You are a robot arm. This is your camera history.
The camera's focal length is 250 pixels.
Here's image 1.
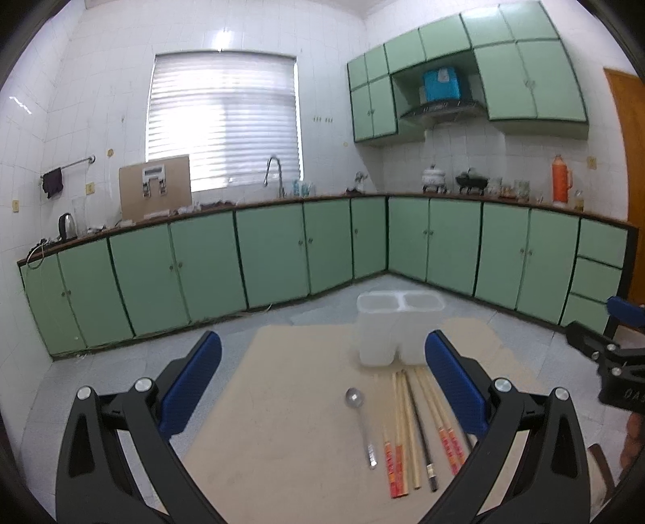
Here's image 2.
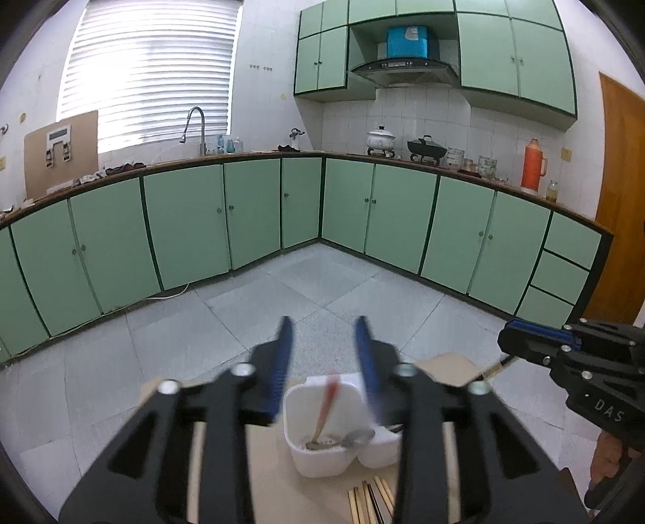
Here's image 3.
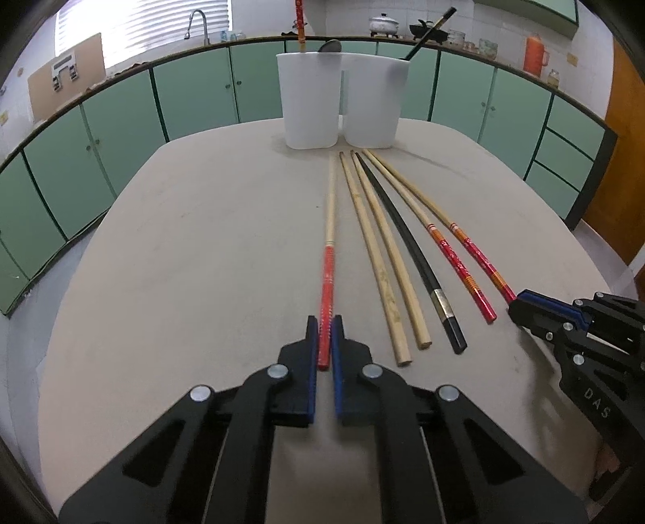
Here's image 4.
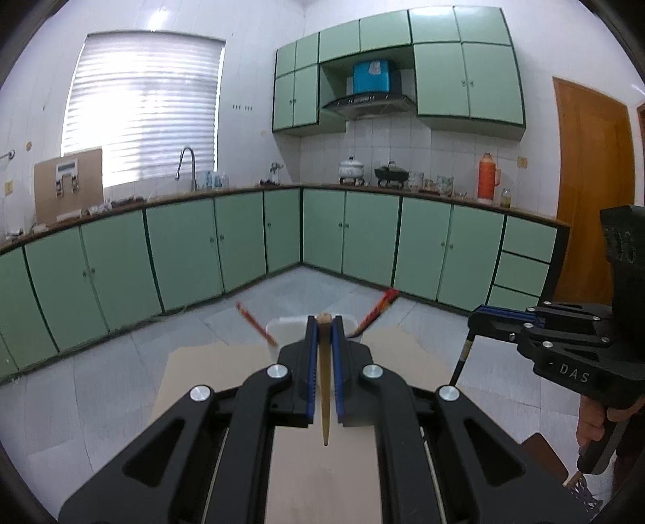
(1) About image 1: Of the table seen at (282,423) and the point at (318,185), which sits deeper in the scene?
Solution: the point at (318,185)
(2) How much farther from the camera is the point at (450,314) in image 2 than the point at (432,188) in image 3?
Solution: 1.10 meters
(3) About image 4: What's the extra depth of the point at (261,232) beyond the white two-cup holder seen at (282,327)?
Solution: about 1.51 meters
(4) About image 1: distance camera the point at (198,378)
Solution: about 0.09 meters
